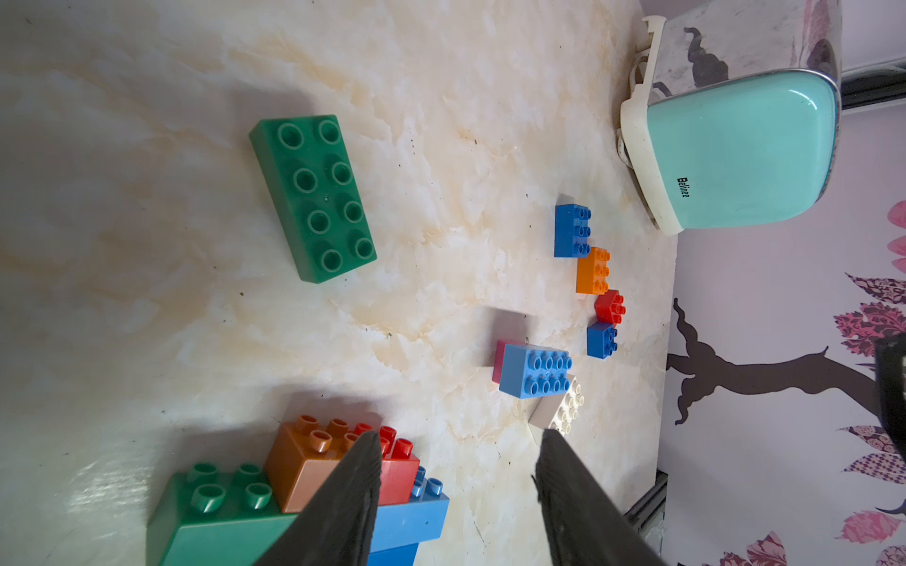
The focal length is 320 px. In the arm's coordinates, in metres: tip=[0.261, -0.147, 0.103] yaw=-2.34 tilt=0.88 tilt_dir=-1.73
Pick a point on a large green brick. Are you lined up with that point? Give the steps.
Large green brick: pixel (300, 148)
Spot straight below the gripper: (331, 378)
Offset right in the image ≈ -0.022 m
Offset up in the image ≈ 0.096 m
Image right, in the arm's axes = (cos(yaw), sin(yaw)) = (cos(-2.34), sin(-2.34)) = (-0.696, -0.718)
Image up, in the arm's axes = (-sin(yaw), cos(yaw)) = (0.718, -0.696)
Move = offset right × image right + offset up × image up = -0.022 × (-0.696, -0.718) + 0.096 × (0.718, -0.696) = (0.084, -0.051) m
Goal = tip + move = (0.261, -0.147) + (0.084, -0.051) = (0.345, -0.198) m
Length of the move = √(0.084² + (-0.051)²) = 0.098 m
Lined up (within 0.02 m)? 0.098 ≥ 0.02, so no
